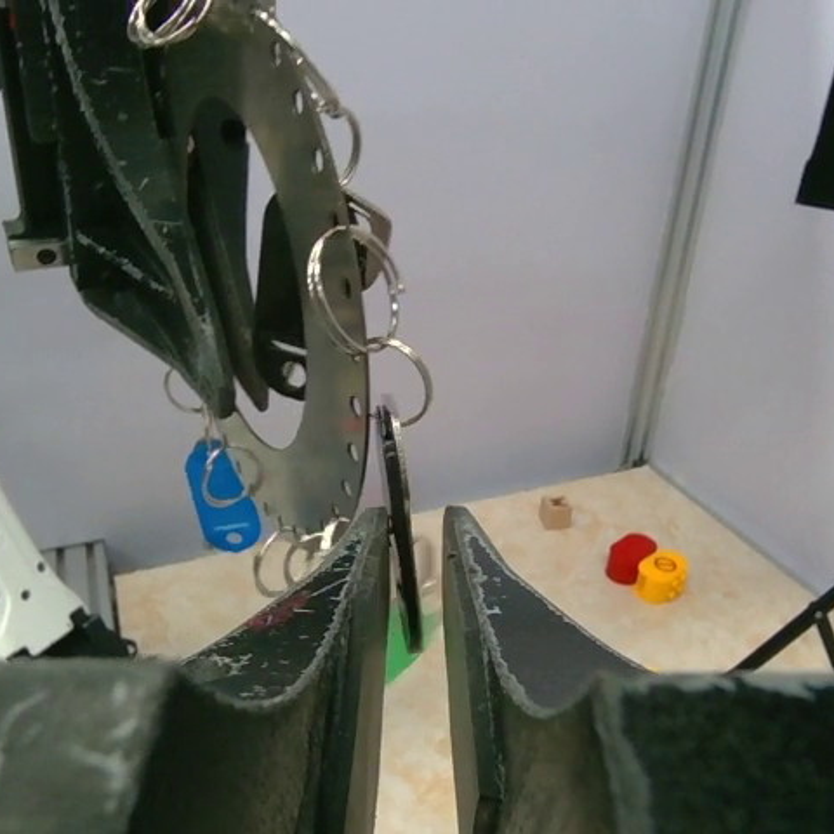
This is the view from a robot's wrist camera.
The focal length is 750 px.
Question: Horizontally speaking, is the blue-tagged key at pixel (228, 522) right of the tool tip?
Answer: nope

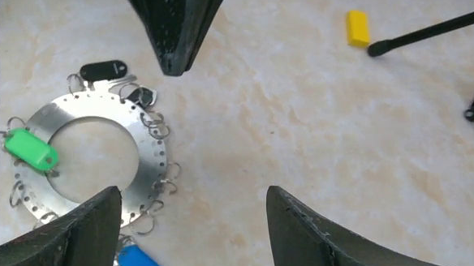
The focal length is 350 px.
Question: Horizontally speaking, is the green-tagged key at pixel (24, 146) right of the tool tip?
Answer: nope

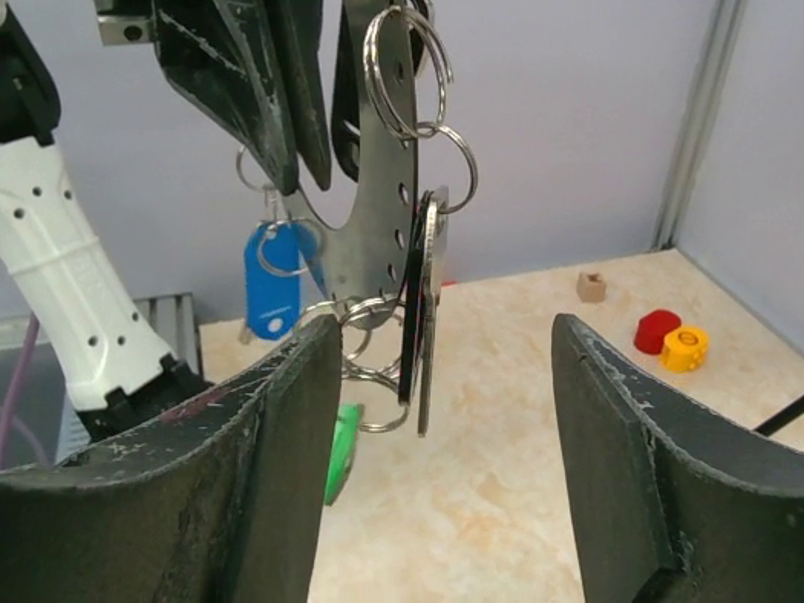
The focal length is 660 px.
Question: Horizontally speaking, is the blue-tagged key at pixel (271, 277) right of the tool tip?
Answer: nope

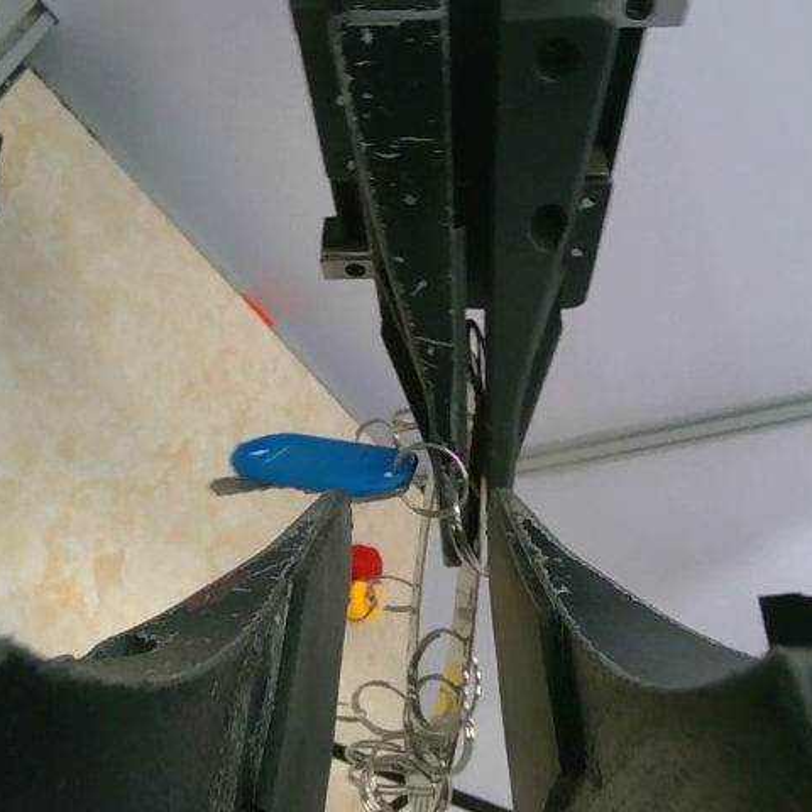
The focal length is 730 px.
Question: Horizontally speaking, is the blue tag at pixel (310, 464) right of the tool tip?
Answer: nope

